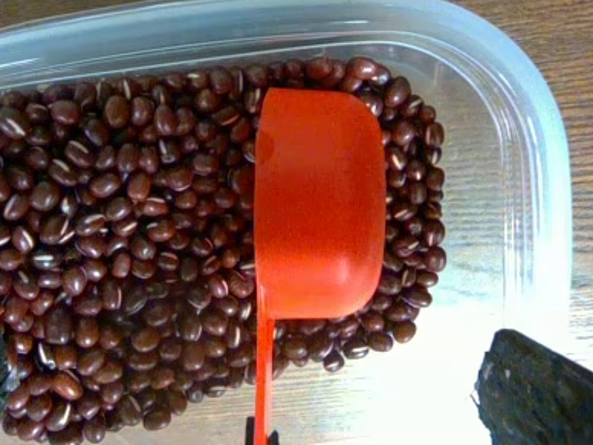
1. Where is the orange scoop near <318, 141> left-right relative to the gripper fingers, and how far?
Right by 0.015 m.
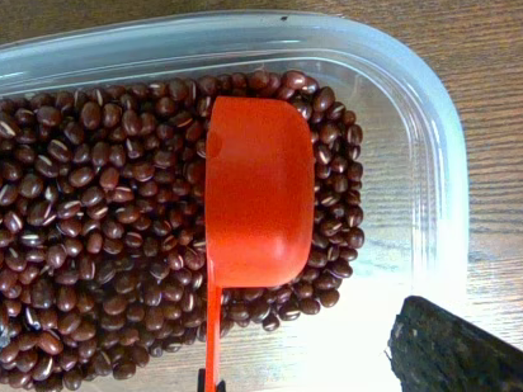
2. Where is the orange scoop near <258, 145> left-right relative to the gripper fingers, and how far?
Right by 0.015 m.
